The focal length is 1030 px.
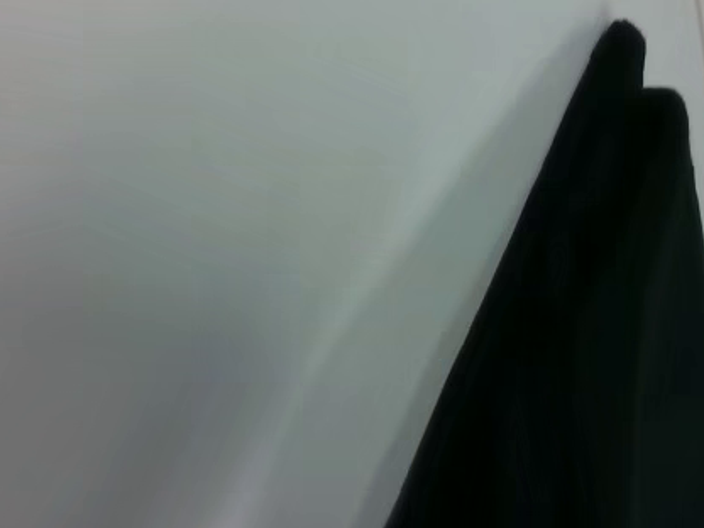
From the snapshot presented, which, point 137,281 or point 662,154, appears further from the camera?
point 662,154

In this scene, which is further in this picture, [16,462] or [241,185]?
[241,185]

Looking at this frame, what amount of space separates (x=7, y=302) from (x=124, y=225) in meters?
0.022

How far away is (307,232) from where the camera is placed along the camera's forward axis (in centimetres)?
17.6

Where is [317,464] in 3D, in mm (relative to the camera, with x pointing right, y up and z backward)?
(-6, -35, -182)

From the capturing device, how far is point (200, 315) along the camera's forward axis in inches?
5.99

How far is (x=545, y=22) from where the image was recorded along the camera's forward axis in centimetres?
26.6

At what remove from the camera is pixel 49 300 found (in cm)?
12.6

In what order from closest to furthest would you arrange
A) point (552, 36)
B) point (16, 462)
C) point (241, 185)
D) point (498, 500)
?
point (16, 462) → point (241, 185) → point (498, 500) → point (552, 36)

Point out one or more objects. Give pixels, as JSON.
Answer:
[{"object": "shirt", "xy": [605, 434]}]

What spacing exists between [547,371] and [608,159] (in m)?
0.072

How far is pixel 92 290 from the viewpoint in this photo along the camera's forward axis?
0.435 feet

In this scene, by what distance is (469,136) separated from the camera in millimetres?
231

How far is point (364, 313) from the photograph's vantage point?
194 millimetres

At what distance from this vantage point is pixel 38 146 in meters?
0.124

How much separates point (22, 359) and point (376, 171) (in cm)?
9.0

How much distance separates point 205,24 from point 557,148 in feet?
0.468

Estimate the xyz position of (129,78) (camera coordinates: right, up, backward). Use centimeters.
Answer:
(-3.0, 2.5, -13.7)
